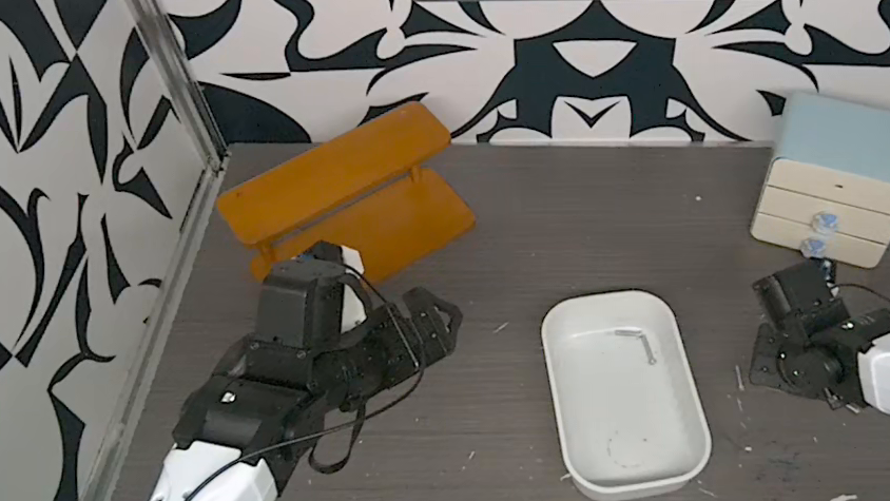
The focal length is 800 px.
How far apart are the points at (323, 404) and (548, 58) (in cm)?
69.0
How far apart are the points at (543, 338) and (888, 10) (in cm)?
65.1
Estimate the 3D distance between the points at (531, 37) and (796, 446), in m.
0.632
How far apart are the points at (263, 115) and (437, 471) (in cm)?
61.5
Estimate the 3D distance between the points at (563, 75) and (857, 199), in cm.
44.1
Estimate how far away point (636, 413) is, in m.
0.945
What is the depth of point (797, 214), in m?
1.042
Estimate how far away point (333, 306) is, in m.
0.610
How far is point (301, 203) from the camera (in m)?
1.004
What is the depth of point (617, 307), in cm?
96.8
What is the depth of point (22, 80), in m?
0.835
